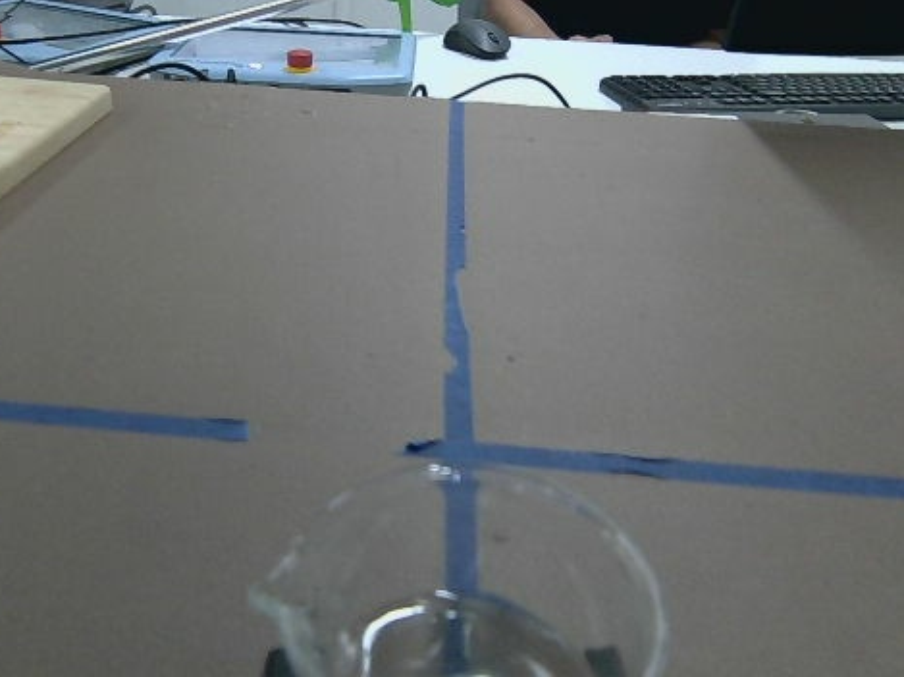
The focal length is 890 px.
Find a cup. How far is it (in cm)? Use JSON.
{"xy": [442, 569], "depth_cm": 23.7}
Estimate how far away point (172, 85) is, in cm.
65.3
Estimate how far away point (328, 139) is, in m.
0.571
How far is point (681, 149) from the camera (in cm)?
58.5
